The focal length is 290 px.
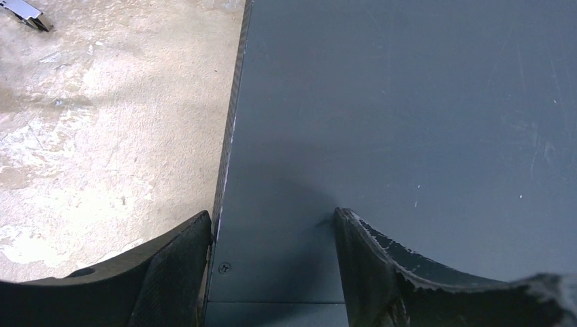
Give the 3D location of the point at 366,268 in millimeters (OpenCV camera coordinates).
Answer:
(23, 33, 92)

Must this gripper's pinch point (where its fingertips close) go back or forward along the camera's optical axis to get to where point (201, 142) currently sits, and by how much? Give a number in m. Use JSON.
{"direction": "forward", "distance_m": 0.026}

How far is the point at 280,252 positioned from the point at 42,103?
0.145 meters

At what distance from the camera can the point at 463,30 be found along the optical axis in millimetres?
210

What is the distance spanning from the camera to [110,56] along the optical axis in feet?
0.533

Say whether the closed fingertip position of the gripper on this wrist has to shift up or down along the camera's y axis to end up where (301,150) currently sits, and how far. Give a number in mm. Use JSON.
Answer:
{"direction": "up", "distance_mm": 32}

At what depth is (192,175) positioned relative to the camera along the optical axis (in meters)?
0.172

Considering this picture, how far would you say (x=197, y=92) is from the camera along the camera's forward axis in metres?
0.177

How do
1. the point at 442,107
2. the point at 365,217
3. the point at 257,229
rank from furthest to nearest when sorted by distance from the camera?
1. the point at 442,107
2. the point at 365,217
3. the point at 257,229

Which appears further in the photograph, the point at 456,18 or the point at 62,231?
the point at 456,18

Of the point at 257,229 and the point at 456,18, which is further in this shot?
the point at 456,18

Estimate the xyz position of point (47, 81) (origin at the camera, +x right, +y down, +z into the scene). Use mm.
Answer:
(-128, -44, 151)

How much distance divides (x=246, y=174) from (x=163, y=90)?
76 mm

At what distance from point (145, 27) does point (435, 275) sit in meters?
0.190

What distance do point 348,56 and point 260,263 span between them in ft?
0.414

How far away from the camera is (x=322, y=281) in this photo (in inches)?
5.87

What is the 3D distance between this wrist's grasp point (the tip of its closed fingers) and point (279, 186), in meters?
0.014

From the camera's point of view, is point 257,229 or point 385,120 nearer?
point 257,229

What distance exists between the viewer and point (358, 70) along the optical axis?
0.571 feet

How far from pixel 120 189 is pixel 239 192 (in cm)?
7.0

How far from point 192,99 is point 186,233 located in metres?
0.096

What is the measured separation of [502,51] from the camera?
0.221 meters

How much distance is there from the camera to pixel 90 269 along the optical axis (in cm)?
7.5

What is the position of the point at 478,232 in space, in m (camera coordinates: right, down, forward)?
(0.123, 0.044, 0.192)

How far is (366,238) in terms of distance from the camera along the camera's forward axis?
0.101m

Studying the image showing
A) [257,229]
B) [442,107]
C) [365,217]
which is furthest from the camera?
[442,107]

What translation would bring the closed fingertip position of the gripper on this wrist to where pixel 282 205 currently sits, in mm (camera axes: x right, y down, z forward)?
(3, -4, 1)
